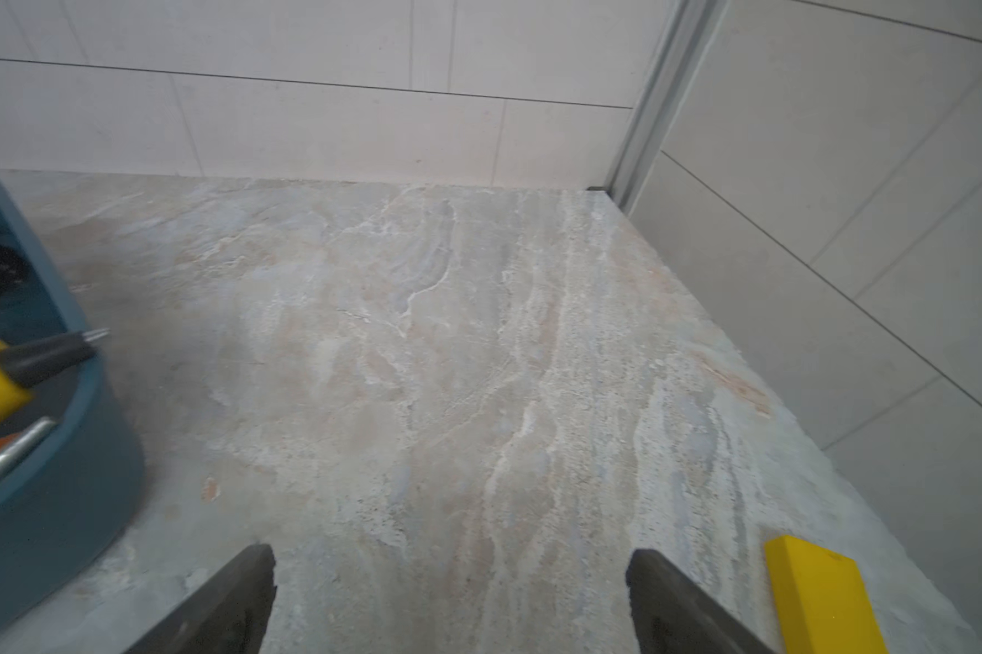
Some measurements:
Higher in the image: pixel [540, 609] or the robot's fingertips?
the robot's fingertips

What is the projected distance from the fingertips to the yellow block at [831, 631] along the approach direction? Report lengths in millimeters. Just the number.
26

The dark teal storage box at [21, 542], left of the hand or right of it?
left

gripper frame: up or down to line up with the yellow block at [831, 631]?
down

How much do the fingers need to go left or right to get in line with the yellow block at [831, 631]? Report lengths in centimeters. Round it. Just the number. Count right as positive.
15

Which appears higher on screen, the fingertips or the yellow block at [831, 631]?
the fingertips

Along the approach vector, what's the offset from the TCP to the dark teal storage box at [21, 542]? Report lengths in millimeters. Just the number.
15

